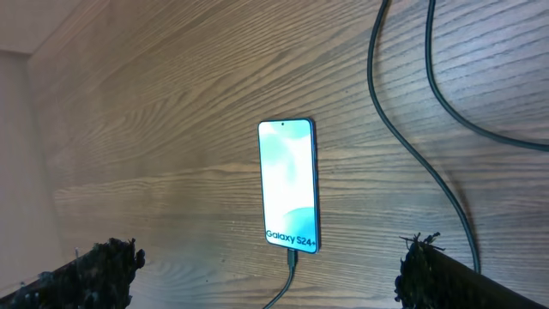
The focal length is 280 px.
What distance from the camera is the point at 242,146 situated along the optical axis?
1.236 feet

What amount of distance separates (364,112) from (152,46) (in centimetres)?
36.7

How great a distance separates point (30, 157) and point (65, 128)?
0.205 m

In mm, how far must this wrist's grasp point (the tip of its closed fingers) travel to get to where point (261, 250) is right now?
304

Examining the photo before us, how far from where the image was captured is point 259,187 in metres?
0.369

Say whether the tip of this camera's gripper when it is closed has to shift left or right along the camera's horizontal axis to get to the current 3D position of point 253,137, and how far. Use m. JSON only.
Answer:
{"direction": "left", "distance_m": 0.024}

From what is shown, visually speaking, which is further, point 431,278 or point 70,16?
point 70,16

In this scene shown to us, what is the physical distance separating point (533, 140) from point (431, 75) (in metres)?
0.090

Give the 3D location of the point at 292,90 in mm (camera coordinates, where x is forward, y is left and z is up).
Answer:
(323, -24, 72)

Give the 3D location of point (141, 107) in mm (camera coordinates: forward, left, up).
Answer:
(498, 235, 81)

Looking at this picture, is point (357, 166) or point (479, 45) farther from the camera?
point (357, 166)

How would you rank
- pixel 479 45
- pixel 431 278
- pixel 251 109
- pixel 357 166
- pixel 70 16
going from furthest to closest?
pixel 70 16 > pixel 251 109 > pixel 357 166 > pixel 479 45 > pixel 431 278

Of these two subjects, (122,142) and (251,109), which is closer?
(251,109)

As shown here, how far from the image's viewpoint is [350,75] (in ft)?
0.932

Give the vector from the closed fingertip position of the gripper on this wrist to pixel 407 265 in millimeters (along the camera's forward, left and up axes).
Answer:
(1, -47, -4)

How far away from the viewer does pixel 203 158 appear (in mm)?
423

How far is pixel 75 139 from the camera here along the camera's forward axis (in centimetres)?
67.4

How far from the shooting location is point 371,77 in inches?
10.65

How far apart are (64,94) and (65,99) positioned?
11 mm

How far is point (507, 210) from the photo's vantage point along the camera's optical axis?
0.227 meters

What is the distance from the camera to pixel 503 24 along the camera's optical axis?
8.42 inches

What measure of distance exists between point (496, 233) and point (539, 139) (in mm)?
82

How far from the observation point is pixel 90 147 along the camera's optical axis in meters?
0.631

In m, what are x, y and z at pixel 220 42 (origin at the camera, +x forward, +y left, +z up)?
(0.375, 0.069, 0.149)

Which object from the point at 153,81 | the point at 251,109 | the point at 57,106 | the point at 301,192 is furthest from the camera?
the point at 57,106

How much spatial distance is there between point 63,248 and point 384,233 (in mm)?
925

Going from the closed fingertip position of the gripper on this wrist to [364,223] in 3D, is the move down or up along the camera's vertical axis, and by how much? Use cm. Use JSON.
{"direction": "down", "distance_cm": 4.0}
